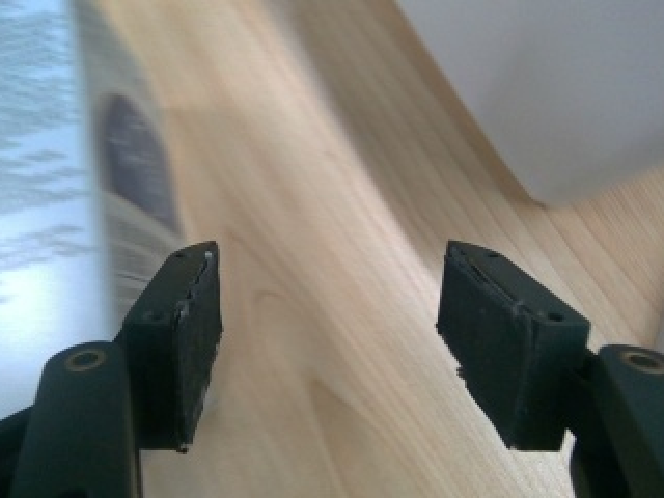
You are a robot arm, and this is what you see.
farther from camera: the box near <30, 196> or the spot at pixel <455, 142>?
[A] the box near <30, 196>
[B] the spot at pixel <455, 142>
[B]
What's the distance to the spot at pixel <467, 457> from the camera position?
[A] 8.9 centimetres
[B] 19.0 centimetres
[B]
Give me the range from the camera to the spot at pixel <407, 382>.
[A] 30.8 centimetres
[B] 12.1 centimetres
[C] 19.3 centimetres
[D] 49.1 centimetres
[C]
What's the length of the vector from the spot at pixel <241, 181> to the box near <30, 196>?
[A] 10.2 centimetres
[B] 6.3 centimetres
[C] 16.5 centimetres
[A]
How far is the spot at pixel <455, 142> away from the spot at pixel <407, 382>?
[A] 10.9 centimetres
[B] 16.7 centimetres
[A]
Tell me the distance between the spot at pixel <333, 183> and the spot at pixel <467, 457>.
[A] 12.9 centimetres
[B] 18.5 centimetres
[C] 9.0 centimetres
[A]
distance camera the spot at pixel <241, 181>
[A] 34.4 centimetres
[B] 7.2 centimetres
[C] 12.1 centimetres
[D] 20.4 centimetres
[D]
